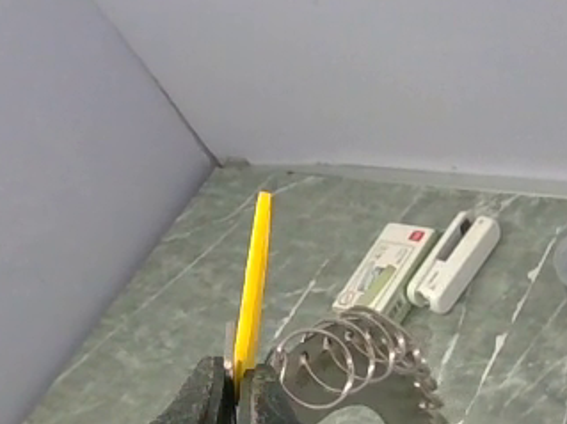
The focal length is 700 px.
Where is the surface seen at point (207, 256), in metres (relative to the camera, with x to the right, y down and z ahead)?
(-0.095, 0.056, 0.869)

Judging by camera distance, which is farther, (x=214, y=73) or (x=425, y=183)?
(x=214, y=73)

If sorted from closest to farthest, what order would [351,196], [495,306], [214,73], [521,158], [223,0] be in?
[495,306] < [521,158] < [223,0] < [351,196] < [214,73]

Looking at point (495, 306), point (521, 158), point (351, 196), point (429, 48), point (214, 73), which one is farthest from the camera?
point (214, 73)

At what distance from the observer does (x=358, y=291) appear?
652mm

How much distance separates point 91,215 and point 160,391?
0.888 feet

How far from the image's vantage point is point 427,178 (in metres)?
0.78

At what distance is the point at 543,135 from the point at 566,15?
0.453 ft

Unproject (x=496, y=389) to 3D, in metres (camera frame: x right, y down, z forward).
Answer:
(0.173, 0.144, 0.557)

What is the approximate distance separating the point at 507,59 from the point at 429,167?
0.624 feet

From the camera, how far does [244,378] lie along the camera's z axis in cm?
12.9

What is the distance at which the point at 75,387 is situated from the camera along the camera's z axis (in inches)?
32.13

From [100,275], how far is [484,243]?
0.50 meters

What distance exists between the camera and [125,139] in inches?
36.52

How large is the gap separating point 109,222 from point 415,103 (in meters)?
0.42

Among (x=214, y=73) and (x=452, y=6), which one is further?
(x=214, y=73)

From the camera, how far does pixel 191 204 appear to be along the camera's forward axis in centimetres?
97.2

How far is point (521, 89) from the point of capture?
0.64 metres

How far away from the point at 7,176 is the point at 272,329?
0.36 metres

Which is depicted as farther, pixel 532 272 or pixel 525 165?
pixel 525 165

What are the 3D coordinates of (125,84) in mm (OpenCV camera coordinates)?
(-205, -163, 922)

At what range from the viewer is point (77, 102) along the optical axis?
34.37 inches

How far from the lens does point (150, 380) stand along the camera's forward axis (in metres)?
0.76
